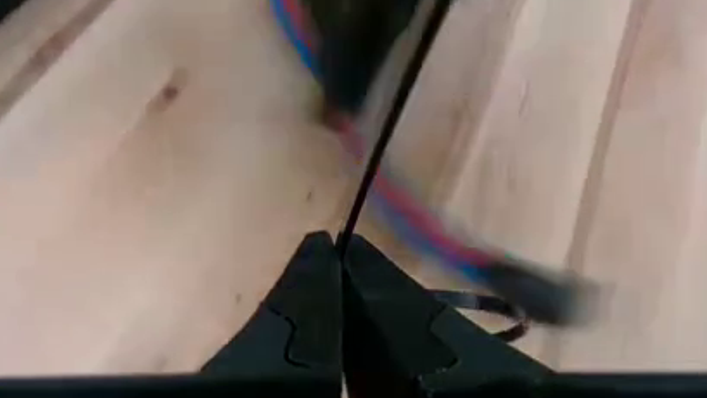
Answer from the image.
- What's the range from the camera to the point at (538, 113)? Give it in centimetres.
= 26.6
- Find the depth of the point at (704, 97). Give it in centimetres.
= 29.2
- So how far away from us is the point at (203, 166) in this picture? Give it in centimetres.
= 21.8
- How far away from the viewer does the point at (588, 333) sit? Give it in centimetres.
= 22.3
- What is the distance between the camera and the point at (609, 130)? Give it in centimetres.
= 27.0
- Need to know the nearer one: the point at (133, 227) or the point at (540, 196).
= point at (133, 227)
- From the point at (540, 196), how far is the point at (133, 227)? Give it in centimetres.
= 16.6
